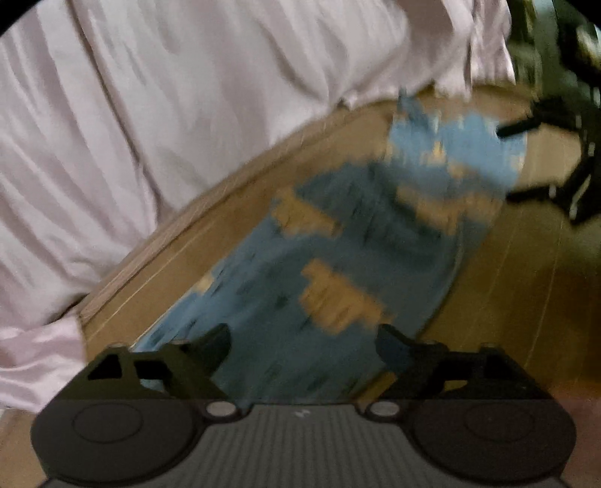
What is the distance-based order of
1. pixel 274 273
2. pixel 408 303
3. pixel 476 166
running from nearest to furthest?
pixel 408 303 → pixel 274 273 → pixel 476 166

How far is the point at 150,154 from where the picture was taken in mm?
322

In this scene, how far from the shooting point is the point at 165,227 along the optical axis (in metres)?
0.376

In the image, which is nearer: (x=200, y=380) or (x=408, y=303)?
(x=200, y=380)

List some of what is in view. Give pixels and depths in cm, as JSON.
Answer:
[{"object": "raised wooden strip", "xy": [180, 243], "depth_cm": 35.3}, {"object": "pale pinkish-white draped sheet", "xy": [157, 113], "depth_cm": 29.9}]

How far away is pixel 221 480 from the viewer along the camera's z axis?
0.034 m

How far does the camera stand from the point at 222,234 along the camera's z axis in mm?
348

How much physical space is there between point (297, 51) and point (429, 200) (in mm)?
362

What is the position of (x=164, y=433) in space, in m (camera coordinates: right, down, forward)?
(-0.031, 0.036, 0.044)

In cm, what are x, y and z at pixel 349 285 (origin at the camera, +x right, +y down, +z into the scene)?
(3.2, 2.2, 23.7)

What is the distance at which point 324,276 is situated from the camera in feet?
0.820

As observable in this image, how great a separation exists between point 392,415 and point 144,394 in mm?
61

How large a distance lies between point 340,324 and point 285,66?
0.441 metres

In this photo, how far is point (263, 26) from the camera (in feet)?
1.090

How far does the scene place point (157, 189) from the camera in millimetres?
356

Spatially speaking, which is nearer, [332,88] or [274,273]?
[274,273]

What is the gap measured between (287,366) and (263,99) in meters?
0.421

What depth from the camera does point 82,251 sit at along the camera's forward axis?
29.9 centimetres
